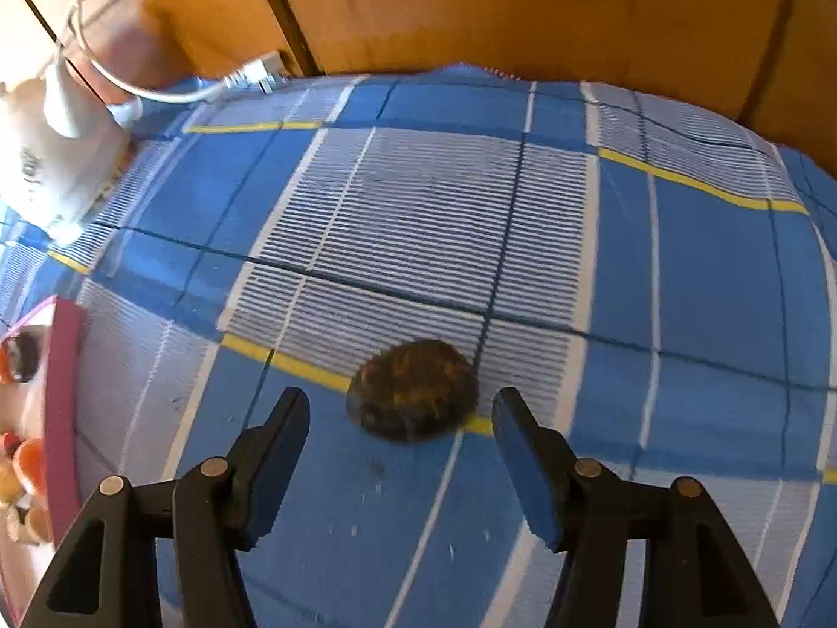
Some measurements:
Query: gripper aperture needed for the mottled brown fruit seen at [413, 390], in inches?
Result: 1.9
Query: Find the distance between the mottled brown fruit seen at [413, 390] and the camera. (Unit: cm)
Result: 11.9
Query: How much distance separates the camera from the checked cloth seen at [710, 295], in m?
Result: 0.136
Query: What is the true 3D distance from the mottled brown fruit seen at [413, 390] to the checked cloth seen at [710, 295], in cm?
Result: 15.3
